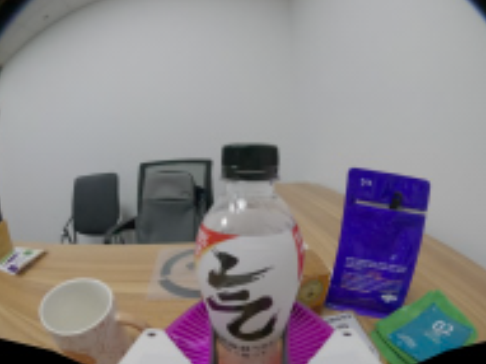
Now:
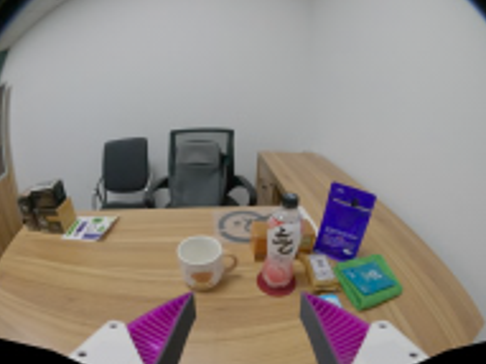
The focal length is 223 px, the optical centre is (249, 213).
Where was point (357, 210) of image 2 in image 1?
[401, 214]
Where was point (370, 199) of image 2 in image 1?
[421, 191]
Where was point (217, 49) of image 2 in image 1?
[194, 74]
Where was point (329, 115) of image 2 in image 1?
[322, 135]
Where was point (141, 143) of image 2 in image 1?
[110, 179]
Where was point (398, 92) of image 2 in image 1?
[400, 82]
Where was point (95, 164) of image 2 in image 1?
[69, 203]
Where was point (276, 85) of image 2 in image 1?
[260, 111]
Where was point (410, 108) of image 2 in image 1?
[419, 95]
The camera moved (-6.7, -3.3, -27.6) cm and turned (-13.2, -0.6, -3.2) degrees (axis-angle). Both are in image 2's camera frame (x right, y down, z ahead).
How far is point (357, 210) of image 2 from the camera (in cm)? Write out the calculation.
Same point in image 1: (401, 214)
Lens distortion: too large to triangulate
Depth ~ 50.4 cm
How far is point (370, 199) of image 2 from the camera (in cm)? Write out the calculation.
Same point in image 1: (421, 191)
Lens distortion: too large to triangulate
Depth ~ 48.0 cm
